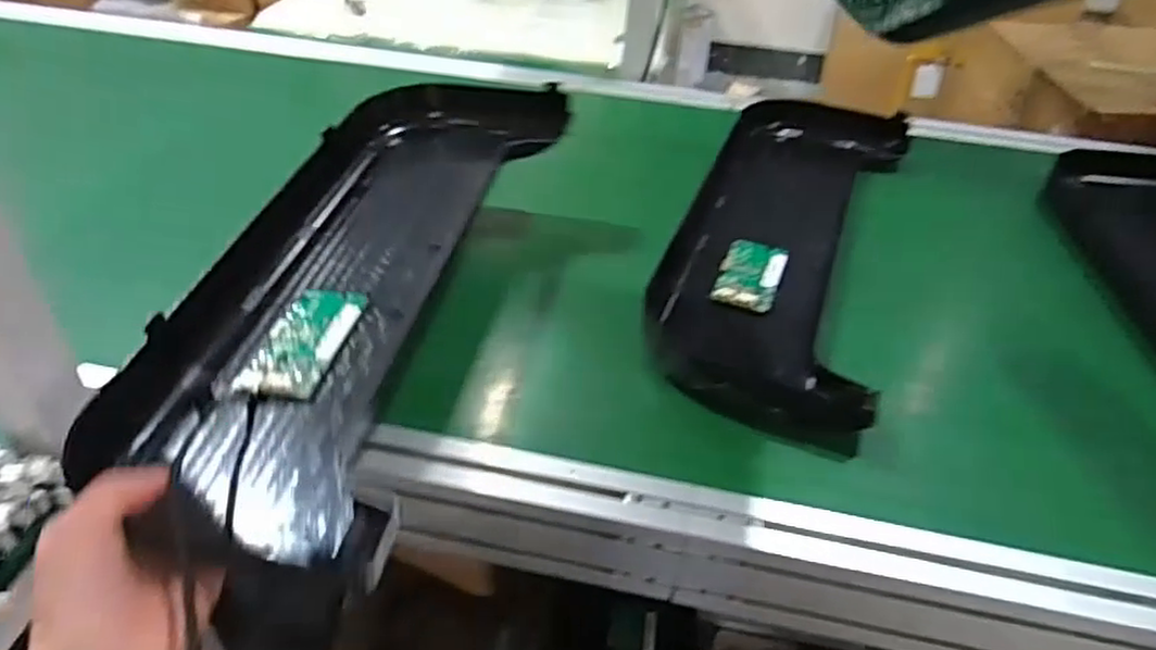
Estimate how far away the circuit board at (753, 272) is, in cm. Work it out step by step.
Endpoints: (760, 242), (738, 307)
True size ≈ 6.2 cm
Size in the image = √((760 − 738)² + (307 − 242)²) = 69 px
Focal length ≈ 750 px
Depth = focal length × true size ÷ size in the image = 750 × 6.2 ÷ 69 = 67.4 cm
